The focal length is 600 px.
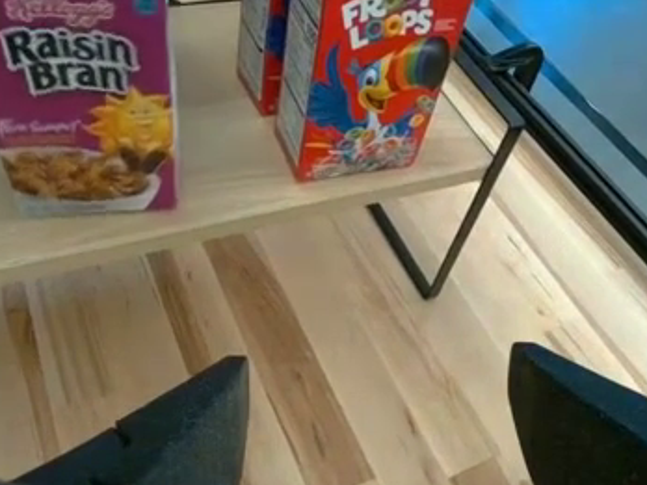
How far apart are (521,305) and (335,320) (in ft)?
0.517

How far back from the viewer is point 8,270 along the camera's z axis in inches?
10.78

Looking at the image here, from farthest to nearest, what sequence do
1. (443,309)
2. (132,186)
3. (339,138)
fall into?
(443,309)
(339,138)
(132,186)

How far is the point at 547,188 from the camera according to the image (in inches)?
23.21

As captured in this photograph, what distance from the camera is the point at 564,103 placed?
228.0 centimetres

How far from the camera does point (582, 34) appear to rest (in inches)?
104.93

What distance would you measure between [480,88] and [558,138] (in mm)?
102

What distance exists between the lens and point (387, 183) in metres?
0.344

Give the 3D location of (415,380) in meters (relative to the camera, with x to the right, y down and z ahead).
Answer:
(0.067, 0.100, 0.434)

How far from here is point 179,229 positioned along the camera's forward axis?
30.2cm

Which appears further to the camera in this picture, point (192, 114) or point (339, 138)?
point (192, 114)

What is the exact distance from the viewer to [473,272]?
0.507 metres

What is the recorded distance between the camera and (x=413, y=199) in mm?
553

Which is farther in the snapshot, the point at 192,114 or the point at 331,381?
the point at 331,381

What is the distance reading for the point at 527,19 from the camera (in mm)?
2695

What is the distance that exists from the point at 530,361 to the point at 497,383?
370mm

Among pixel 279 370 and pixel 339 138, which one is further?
pixel 279 370

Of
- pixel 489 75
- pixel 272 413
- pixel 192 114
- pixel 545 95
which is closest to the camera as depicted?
pixel 192 114

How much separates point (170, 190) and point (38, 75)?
0.082m

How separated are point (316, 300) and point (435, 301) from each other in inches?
3.79

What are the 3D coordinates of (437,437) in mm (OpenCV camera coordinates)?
(78, 134, 408)

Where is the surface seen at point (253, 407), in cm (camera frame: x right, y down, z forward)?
(-4.7, 11.2, 40.3)

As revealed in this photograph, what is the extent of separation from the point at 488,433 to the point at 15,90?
0.353 m
